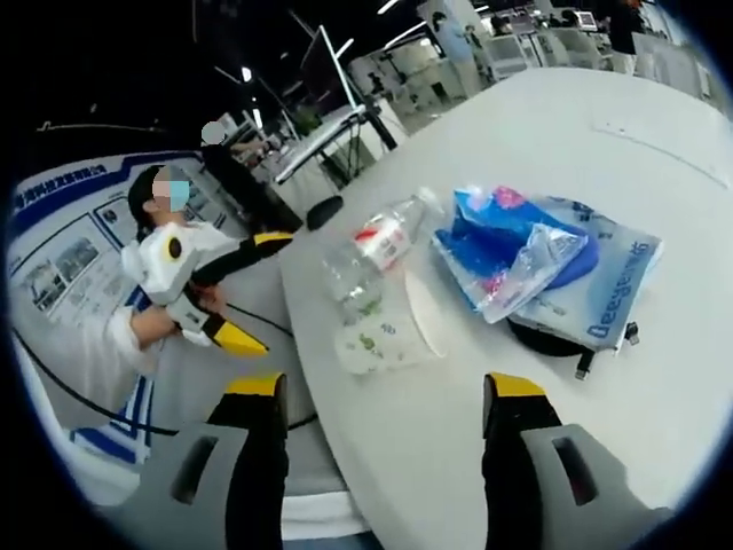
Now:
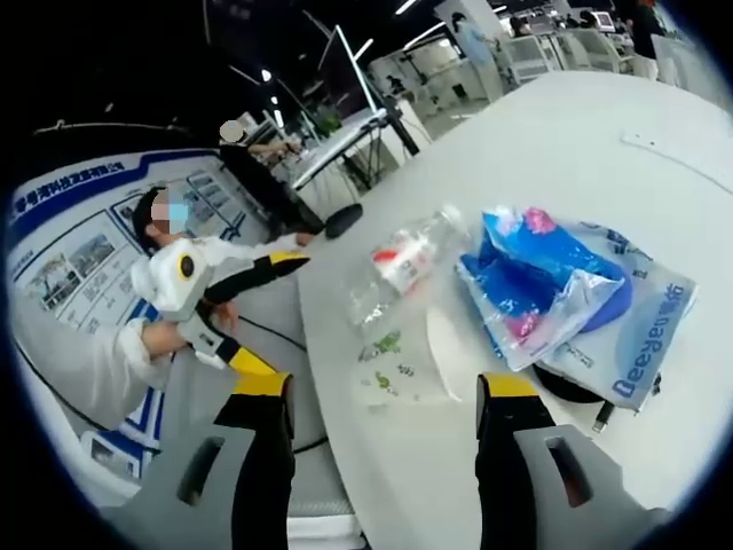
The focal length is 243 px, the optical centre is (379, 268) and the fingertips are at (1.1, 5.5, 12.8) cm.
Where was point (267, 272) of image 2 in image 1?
[252, 254]
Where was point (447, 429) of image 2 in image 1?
[433, 389]
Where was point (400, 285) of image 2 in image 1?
[380, 262]
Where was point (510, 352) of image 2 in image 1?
[485, 308]
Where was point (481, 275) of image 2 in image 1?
[455, 247]
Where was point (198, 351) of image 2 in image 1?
[185, 329]
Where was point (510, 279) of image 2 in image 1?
[482, 247]
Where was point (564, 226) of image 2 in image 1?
[532, 201]
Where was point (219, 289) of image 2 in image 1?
[205, 272]
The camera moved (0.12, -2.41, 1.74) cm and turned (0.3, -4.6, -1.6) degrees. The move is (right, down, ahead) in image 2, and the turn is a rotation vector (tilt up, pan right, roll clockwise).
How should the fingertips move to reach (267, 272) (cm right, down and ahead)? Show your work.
Same point in image 1: (252, 254)
Lens distortion: too large to triangulate
Estimated depth ≈ 25.9 cm
Right of the camera ≈ -12.9 cm
Down from the camera ≈ 0.4 cm
Offset = (right, down, depth) − fingertips = (-12.9, 0.4, 25.9) − (1.1, 5.5, 12.8) = (-14.0, -5.1, 13.1) cm
Between the fingers? no
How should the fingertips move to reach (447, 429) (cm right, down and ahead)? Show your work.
Same point in image 1: (433, 389)
Lens distortion: too large to triangulate
Estimated depth ≈ 15.4 cm
Right of the camera ≈ 5.3 cm
Down from the camera ≈ 12.5 cm
Offset = (right, down, depth) − fingertips = (5.3, 12.5, 15.4) − (1.1, 5.5, 12.8) = (4.2, 7.0, 2.6) cm
Between the fingers? no
